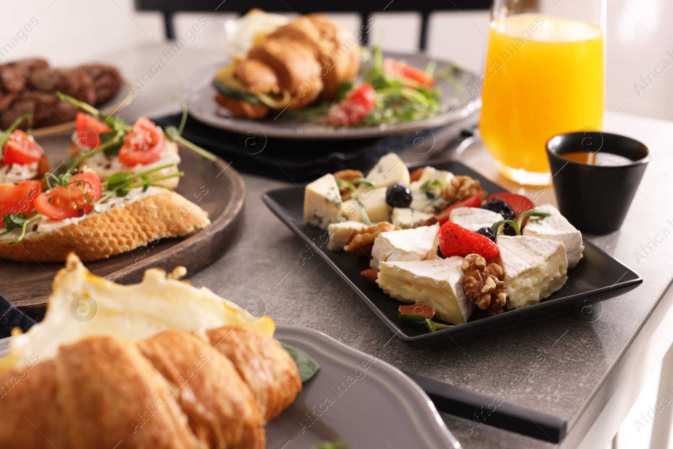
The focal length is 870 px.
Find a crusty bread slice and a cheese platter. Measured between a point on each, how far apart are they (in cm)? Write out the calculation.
Crusty bread slice: pixel (109, 167), depth ~ 63.5 cm
Cheese platter: pixel (446, 248), depth ~ 52.5 cm
Offset across the image ~ 23.8 cm
Depth offset = 63.5 - 52.5 = 11.0 cm
Distance = sqrt(offset across the image**2 + depth offset**2) = sqrt(23.8**2 + 11.0**2) = 26.2 cm
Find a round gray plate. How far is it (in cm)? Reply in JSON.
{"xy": [299, 128], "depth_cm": 74.9}
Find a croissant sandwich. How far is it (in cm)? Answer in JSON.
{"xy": [290, 67], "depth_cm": 76.7}
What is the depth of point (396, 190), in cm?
58.8
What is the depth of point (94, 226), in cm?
55.9
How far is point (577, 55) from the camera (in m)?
0.623
